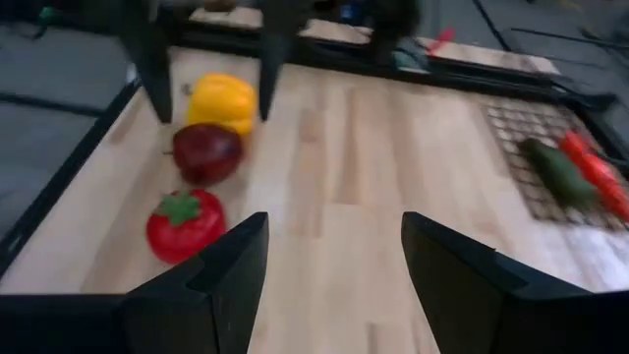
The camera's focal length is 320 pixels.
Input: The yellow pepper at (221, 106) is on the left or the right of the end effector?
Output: In the photo, the yellow pepper at (221, 106) is found to the left of the gripper.
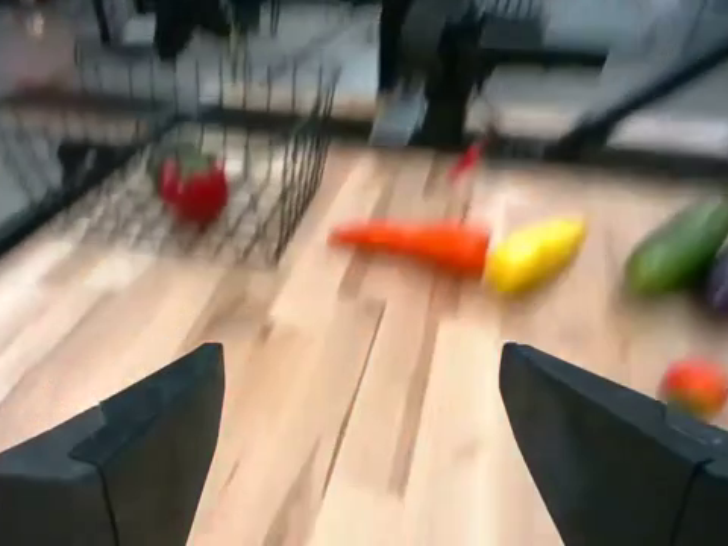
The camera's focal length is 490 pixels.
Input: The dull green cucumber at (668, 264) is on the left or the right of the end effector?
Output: In the photo, the dull green cucumber at (668, 264) is found to the right of the gripper.
